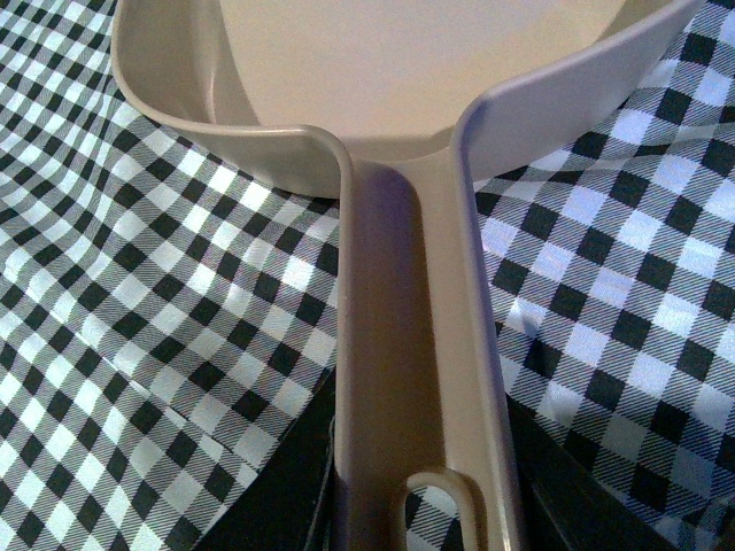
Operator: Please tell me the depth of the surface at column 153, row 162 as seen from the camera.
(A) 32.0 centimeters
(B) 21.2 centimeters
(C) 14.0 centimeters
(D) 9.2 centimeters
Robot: (B)
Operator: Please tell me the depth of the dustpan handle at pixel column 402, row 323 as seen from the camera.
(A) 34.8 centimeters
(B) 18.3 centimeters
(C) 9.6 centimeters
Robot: (C)
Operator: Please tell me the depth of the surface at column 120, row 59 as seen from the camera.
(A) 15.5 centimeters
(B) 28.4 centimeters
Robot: (A)
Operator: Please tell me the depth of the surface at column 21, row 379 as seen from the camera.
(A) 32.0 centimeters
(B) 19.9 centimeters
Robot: (B)
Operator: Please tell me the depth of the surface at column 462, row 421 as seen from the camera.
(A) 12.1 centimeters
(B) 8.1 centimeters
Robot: (B)
